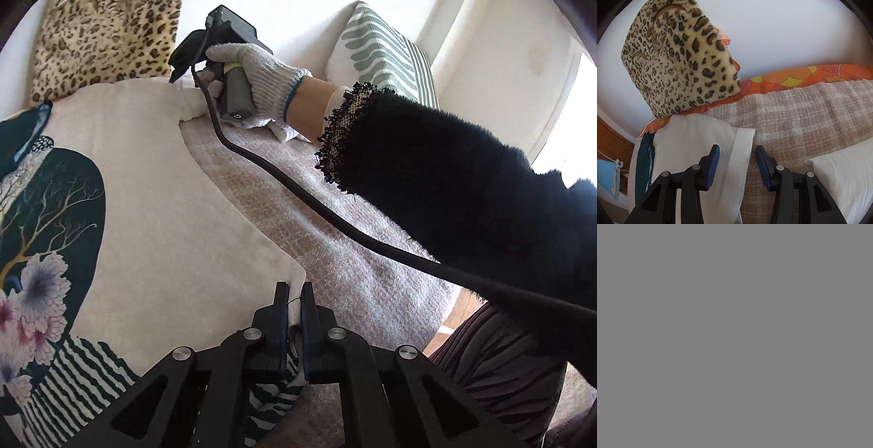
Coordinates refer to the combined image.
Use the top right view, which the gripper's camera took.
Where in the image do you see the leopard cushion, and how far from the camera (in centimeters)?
[679, 60], 17.6 centimeters

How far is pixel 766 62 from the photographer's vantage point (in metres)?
0.23

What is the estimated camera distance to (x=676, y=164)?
0.17m

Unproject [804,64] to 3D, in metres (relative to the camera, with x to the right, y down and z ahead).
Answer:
(0.188, -0.147, 0.214)

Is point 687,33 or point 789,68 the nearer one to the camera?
point 687,33

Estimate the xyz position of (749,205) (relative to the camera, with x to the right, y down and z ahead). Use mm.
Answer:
(16, 97, 88)

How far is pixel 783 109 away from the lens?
0.14m

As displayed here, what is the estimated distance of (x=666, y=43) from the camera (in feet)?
0.48

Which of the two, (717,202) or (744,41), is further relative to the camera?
(744,41)

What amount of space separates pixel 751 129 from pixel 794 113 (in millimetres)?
63

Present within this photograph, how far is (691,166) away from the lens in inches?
3.03

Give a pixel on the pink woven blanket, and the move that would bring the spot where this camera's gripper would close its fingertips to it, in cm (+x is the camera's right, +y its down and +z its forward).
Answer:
(804, 117), offset (8.7, -3.8, -1.3)

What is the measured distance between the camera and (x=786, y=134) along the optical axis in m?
0.12

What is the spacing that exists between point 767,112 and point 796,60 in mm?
196

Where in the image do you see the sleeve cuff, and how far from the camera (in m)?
(743, 151), 0.123 m

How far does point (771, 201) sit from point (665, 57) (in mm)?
324

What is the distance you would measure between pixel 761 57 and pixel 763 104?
15.3 centimetres

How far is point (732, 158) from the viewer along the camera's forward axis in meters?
0.12

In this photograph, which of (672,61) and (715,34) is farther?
(672,61)

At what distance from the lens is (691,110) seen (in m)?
0.24
